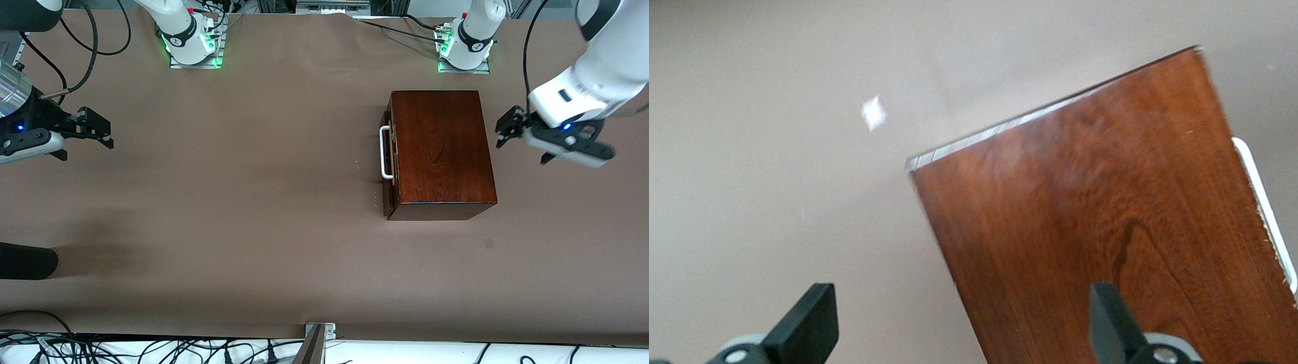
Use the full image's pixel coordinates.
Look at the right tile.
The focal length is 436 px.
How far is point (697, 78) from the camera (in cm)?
58.1
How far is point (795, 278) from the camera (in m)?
0.587
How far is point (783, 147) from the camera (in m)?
0.579
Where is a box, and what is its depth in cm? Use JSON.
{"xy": [1111, 248], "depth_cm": 35.6}
